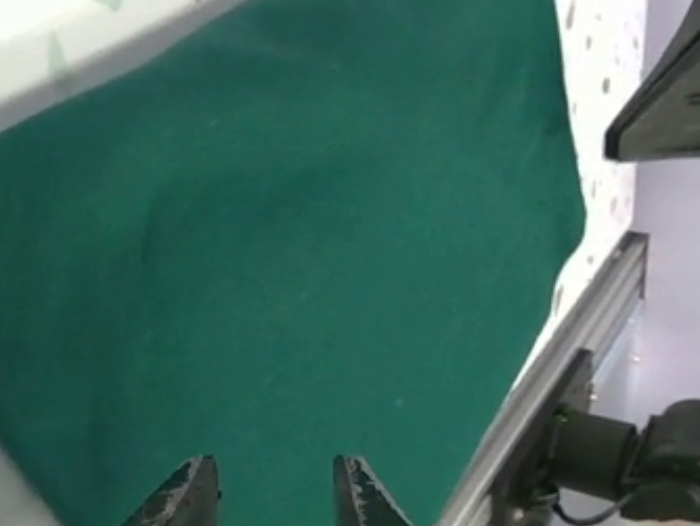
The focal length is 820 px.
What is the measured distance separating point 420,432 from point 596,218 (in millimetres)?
452

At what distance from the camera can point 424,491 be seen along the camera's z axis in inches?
12.08

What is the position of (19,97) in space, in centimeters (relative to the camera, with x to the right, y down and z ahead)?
(-8.4, -4.2, 20.7)

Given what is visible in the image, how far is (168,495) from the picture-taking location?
11.8 centimetres

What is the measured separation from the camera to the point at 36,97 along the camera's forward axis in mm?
212

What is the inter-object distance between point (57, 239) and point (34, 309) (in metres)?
0.02

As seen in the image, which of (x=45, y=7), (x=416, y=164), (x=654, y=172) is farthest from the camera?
(x=654, y=172)

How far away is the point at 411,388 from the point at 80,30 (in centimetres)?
15.6

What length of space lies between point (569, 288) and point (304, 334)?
473 millimetres

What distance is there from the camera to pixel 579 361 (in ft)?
2.27

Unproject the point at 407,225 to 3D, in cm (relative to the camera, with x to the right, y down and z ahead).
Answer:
(1.9, -1.2, 27.0)

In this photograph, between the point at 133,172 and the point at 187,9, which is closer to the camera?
the point at 133,172

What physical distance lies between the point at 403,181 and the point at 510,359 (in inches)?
5.00

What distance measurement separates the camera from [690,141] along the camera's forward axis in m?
0.35

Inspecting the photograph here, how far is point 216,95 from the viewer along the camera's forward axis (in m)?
0.21

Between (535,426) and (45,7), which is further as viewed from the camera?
(535,426)

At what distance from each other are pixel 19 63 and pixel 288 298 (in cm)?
9.0

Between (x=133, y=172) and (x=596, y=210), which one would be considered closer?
(x=133, y=172)

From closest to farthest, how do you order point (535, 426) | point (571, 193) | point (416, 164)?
point (416, 164) → point (571, 193) → point (535, 426)

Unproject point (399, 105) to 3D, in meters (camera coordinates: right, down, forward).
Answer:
(0.015, -0.049, 0.264)

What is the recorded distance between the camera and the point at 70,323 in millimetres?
173

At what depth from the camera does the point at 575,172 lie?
1.321 feet

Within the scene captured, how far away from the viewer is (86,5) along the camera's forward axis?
0.22 m
